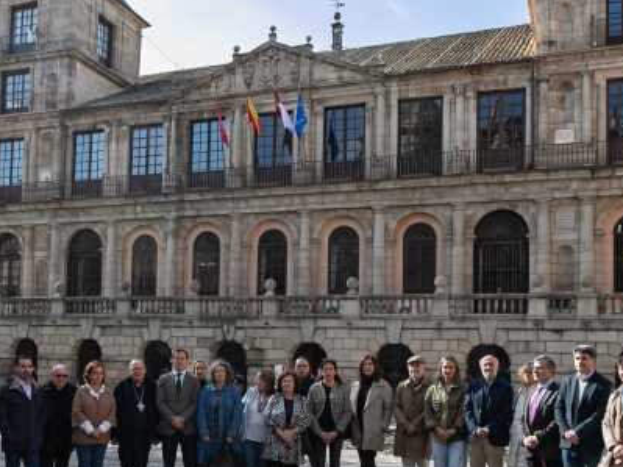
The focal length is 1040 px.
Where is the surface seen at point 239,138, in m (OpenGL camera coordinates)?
(-2.30, 3.01, -32.68)

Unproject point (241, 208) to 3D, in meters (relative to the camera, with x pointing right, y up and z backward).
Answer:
(-2.22, 0.79, -32.18)

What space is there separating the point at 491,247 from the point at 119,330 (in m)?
10.8

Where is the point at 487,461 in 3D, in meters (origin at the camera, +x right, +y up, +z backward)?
(1.73, -2.25, -10.65)

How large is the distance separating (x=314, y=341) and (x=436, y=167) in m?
6.53

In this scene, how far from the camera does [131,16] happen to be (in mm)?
40075

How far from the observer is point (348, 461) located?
52.1 feet

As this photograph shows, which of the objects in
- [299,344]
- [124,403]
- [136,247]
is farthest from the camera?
[136,247]

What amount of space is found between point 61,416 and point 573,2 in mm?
22757

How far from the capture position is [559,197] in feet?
93.4

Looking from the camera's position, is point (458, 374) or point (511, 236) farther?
point (511, 236)

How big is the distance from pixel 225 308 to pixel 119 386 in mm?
17646

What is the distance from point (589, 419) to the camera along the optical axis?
894 cm

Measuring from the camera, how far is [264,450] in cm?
1084

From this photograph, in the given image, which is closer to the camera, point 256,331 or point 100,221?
point 256,331

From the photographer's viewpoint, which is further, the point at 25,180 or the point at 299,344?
the point at 25,180

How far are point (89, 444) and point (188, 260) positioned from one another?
22680 millimetres

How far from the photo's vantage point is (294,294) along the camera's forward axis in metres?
30.7

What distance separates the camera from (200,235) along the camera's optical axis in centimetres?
3313

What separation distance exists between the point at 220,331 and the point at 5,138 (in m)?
12.8

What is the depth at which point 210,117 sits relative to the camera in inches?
1309

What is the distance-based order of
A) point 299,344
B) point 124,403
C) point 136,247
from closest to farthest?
point 124,403
point 299,344
point 136,247

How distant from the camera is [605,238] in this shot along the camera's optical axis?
1114 inches
